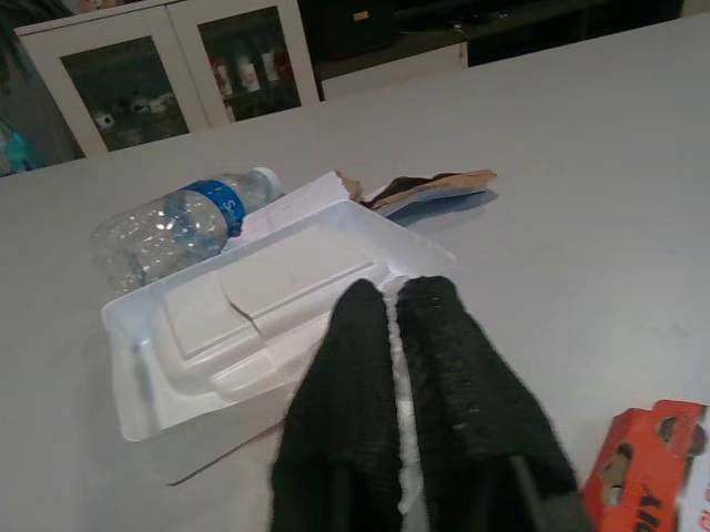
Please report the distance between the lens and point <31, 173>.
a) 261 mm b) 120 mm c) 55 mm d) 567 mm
d
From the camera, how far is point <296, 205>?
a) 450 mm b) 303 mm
b
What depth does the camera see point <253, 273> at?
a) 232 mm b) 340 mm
a
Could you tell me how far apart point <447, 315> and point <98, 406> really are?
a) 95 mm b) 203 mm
b
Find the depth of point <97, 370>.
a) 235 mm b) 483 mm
a
